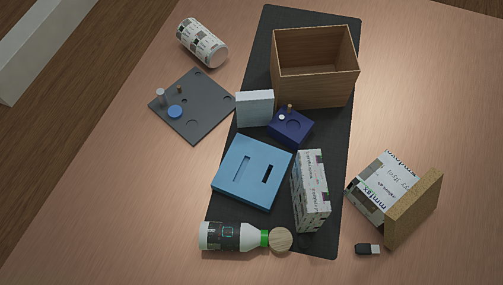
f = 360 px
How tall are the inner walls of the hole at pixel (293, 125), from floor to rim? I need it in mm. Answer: 6
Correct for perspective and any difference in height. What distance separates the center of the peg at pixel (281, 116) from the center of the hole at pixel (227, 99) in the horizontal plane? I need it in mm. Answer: 136
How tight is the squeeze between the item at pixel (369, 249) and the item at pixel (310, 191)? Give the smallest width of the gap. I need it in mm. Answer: 74
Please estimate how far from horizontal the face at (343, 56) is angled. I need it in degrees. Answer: 90
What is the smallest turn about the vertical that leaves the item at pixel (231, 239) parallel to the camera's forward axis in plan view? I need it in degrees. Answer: 88
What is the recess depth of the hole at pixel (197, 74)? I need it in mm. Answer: 4
